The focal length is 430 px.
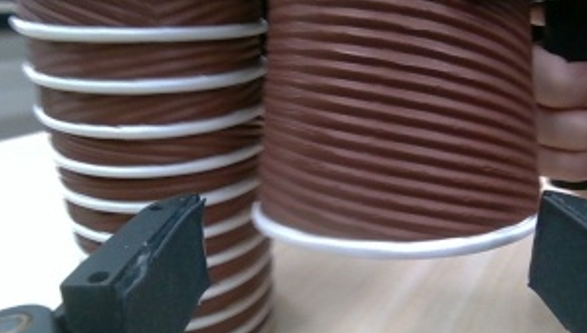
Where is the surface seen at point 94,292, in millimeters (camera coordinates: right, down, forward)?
(-30, 19, 66)

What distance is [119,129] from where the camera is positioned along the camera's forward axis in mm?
145

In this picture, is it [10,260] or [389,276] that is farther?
[10,260]

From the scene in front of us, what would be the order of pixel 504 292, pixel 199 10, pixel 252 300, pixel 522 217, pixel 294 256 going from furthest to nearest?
pixel 294 256, pixel 504 292, pixel 252 300, pixel 199 10, pixel 522 217

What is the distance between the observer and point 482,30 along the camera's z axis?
99 millimetres

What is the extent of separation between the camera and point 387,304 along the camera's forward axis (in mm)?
230

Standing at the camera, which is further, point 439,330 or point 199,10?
point 439,330

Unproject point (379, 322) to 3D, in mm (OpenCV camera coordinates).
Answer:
(45, 81, 218)

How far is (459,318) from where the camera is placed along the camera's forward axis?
0.219m

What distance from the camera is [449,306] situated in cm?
22.8

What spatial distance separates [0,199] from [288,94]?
339 mm

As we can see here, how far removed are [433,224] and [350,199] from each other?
0.069ft

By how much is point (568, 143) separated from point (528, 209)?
97 millimetres

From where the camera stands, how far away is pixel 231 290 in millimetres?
181

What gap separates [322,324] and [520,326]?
105 millimetres

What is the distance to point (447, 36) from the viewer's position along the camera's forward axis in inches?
3.83

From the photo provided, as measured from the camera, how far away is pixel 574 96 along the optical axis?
0.522 feet

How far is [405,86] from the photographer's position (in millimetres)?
99

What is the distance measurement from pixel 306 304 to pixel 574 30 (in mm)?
178

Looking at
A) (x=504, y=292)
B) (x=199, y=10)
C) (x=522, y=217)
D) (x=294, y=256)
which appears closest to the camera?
(x=522, y=217)

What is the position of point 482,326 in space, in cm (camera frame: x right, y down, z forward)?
(9.9, 8.4, 21.4)

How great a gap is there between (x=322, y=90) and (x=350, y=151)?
0.016 meters

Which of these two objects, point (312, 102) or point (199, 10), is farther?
point (199, 10)
